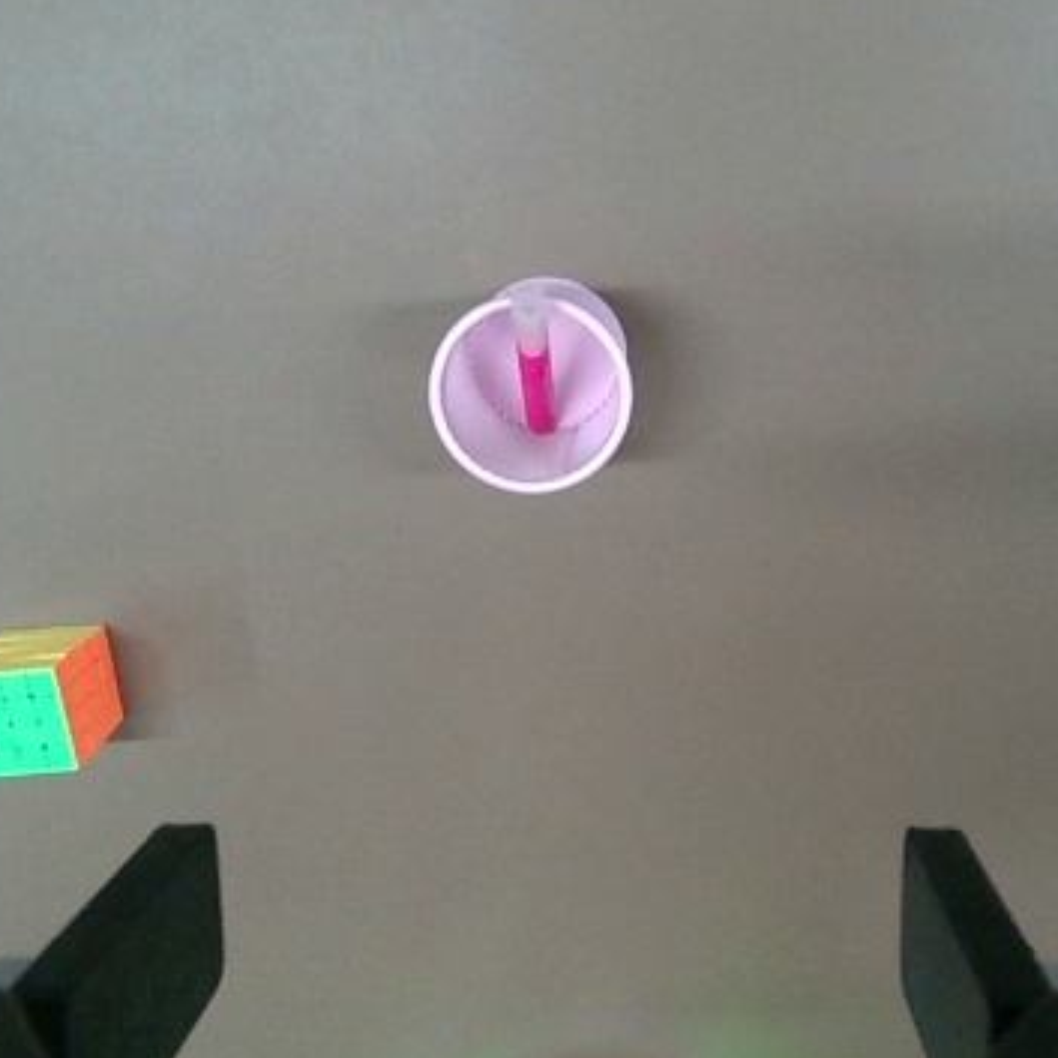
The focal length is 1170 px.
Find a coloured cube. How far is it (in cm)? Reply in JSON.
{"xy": [37, 699], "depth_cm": 59.8}
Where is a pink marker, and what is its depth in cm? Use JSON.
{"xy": [529, 304], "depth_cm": 49.6}
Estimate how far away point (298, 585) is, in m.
0.643
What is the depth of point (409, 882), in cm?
69.1
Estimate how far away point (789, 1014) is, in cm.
71.4
